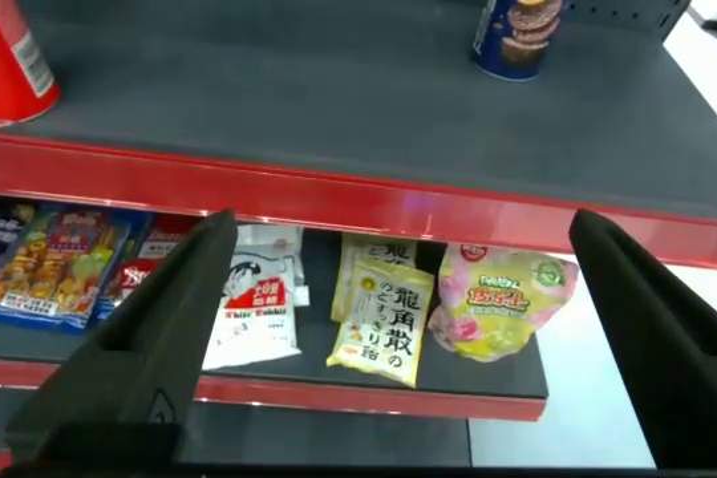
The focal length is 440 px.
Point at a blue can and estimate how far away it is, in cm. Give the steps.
Pixel: (515, 33)
Endpoints: (479, 23), (549, 44)
Size in the image = √((549 − 479)² + (44 − 23)²) = 73 px
Physical size ≈ 6.2 cm
Distance = focal length × physical size ÷ size in the image = 440 × 6.2 ÷ 73 = 37.4 cm
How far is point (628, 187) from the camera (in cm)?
31.8
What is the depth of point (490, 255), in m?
0.581
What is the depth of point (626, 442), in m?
1.210
